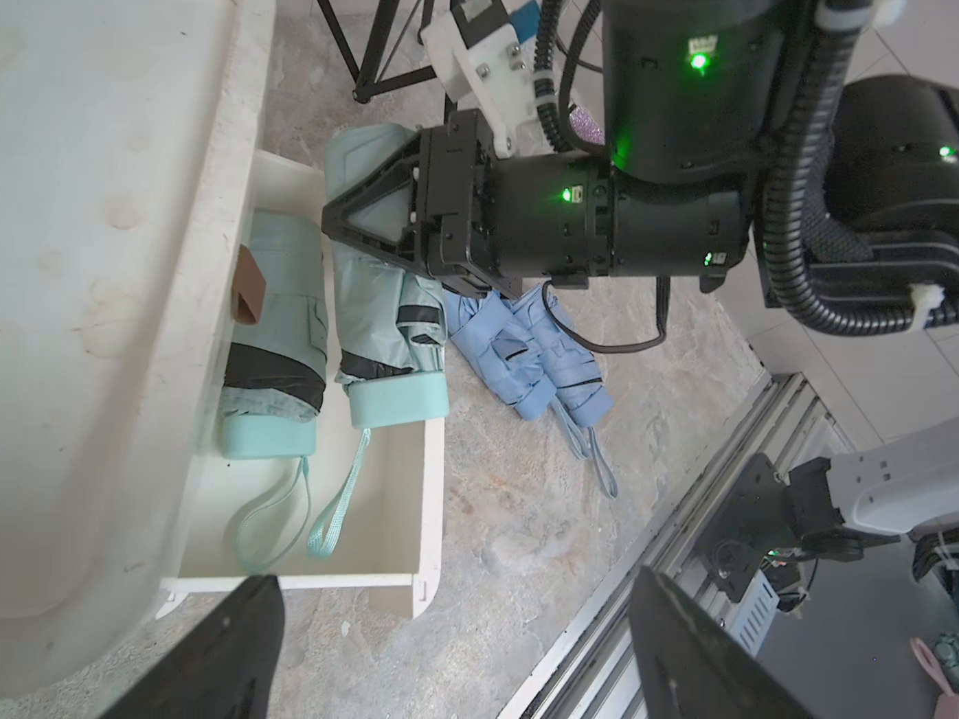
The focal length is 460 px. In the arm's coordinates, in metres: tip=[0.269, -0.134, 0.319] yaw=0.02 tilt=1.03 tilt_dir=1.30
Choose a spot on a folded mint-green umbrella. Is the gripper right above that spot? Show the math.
Folded mint-green umbrella: at (387, 301)
Spot straight below the gripper: (365, 591)
Offset right in the picture ≈ 0.010 m
Offset up in the picture ≈ 0.129 m
Picture right, in the arm's axes = (cos(yaw), sin(yaw)) = (cos(0.02), sin(0.02)) = (1.000, 0.020)
Picture up, in the arm's axes = (-sin(yaw), cos(yaw)) = (-0.020, 1.000)
Move = offset right * picture right + offset up * picture up = 0.010 * (1.000, 0.020) + 0.129 * (-0.020, 1.000) = (0.007, 0.129) m
Target = tip + move = (0.269, -0.134) + (0.007, 0.129) = (0.276, -0.005) m
Distance to move = sqrt(0.007^2 + 0.129^2) = 0.129 m
Lined up (within 0.02 m)? 0.129 >= 0.02, so no
